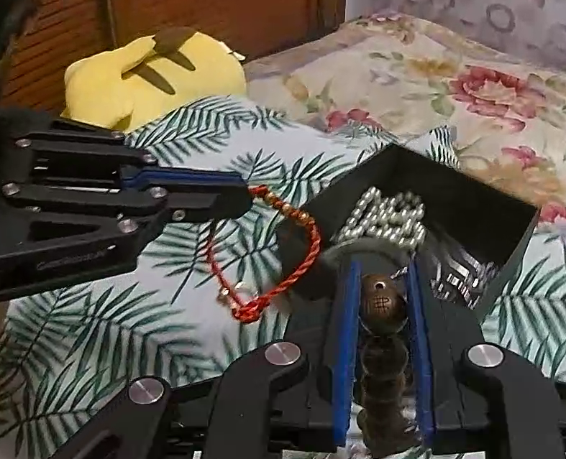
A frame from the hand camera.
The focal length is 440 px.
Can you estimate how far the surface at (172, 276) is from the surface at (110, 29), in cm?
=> 80.7
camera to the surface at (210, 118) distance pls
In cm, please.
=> 48.7
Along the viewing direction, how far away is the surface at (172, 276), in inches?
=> 12.9
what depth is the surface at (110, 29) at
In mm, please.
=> 893
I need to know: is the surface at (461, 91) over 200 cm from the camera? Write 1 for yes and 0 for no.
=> 0
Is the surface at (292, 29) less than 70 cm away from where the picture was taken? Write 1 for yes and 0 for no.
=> 0
